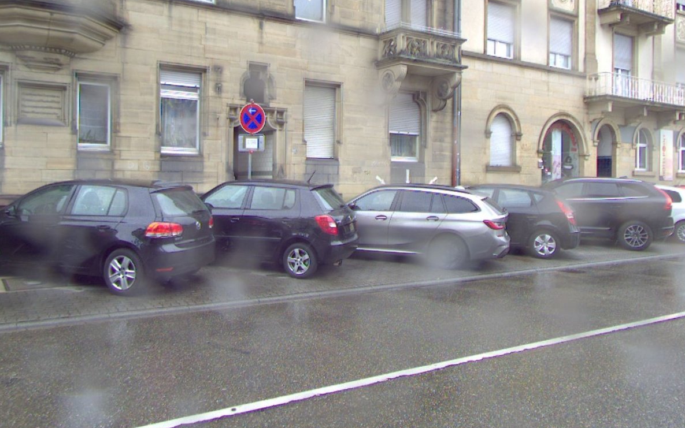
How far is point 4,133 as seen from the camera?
1148cm

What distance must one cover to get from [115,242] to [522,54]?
18.0m

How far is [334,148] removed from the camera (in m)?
16.6

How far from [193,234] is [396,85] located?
11.6 m

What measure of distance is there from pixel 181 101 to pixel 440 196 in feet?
24.5

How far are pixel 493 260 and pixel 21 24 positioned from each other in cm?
1050

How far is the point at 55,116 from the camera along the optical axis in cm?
1217

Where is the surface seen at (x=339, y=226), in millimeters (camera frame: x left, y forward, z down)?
(68, 9372, 185)

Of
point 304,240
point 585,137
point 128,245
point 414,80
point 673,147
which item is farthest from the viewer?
point 673,147

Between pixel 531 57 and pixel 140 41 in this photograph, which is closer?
pixel 140 41

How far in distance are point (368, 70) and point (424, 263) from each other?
8.06 m

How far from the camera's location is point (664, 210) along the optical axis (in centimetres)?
1429

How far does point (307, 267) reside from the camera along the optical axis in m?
9.07

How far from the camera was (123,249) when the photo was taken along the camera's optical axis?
291 inches

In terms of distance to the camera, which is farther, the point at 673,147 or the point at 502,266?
the point at 673,147

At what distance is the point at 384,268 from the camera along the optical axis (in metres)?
10.7

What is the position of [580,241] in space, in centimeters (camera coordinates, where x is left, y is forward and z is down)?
(-579, 1461, 63)

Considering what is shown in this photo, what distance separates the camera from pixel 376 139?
17511mm

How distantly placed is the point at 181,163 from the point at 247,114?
315 cm

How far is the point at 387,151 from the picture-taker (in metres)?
17.8

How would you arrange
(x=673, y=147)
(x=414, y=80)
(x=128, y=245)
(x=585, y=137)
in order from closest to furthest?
(x=128, y=245), (x=414, y=80), (x=585, y=137), (x=673, y=147)

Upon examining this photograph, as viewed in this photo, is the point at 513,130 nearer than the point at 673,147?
Yes

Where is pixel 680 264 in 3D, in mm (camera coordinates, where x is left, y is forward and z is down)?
(-9006, 16299, 1270)
